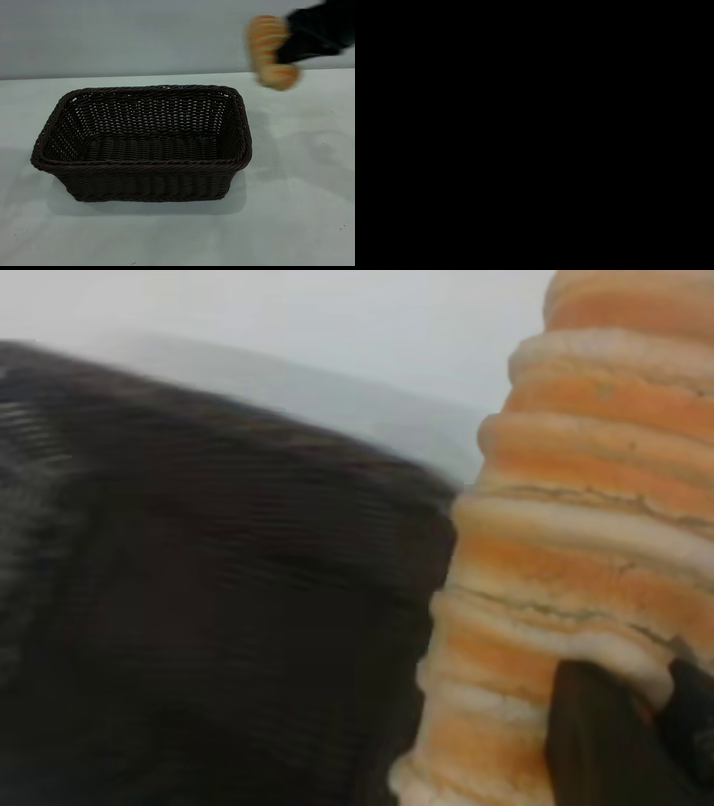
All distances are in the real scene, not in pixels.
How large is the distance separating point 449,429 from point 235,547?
0.411ft

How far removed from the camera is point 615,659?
0.409ft

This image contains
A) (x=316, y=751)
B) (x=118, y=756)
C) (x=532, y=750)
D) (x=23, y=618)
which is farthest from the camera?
(x=23, y=618)

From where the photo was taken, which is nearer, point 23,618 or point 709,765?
point 709,765

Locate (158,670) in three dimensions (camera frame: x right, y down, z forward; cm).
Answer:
(-9.9, 6.5, 34.9)

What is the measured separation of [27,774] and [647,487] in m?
0.335

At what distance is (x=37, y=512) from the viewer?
371mm

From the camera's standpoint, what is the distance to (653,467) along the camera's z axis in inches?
5.12

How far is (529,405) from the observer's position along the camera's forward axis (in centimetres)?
14.3

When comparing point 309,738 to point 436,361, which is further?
point 436,361

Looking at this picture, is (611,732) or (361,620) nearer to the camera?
(611,732)

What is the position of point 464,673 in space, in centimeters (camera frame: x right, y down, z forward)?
(2.3, 2.7, 14.0)

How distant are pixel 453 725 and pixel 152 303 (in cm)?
37.7

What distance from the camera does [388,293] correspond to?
38.2 centimetres

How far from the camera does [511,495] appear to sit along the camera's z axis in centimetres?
14.0

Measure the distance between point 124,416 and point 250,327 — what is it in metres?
0.124

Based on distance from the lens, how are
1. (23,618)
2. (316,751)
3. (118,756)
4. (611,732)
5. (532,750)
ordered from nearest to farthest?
1. (611,732)
2. (532,750)
3. (316,751)
4. (118,756)
5. (23,618)

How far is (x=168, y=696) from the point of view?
1.123ft

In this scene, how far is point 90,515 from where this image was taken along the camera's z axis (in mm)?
382

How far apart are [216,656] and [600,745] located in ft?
0.877

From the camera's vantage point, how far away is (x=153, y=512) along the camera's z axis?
14.69 inches

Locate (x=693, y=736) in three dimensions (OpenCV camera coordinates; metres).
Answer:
(0.056, 0.031, 0.111)

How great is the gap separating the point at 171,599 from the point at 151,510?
0.169ft
